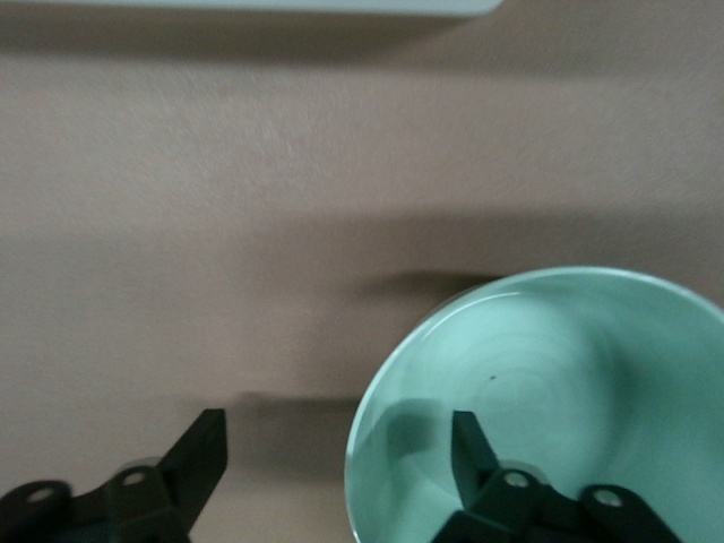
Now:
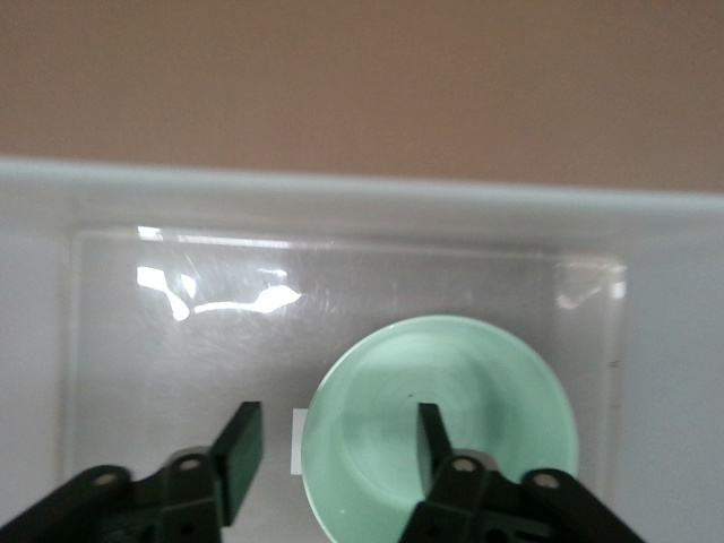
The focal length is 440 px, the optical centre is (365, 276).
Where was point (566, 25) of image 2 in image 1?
out of view
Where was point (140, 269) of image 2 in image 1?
out of view
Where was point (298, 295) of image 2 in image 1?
out of view
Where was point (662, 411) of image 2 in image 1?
out of view
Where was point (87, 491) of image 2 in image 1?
on the gripper
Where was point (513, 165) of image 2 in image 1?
out of view
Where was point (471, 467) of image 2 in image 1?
on the gripper
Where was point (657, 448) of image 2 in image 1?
out of view
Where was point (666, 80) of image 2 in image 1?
out of view
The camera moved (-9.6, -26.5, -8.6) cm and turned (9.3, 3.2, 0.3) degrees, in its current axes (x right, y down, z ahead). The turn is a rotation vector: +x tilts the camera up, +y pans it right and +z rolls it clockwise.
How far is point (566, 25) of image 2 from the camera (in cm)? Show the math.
Match in image 1: out of view, so can't triangulate
Estimated depth ≈ 23.8 cm
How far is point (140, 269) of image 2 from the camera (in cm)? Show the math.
Match in image 1: out of view, so can't triangulate
Estimated depth ≈ 22.9 cm
